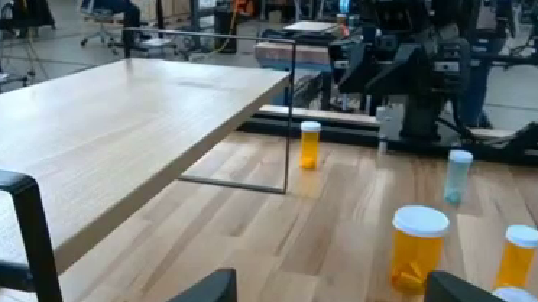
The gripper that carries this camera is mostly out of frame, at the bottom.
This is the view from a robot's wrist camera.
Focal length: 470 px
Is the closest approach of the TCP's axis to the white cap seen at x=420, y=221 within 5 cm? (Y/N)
N
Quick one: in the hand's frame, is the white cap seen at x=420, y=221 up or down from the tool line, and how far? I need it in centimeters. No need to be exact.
Down by 8 cm
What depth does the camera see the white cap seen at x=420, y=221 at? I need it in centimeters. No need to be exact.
Roughly 39 cm
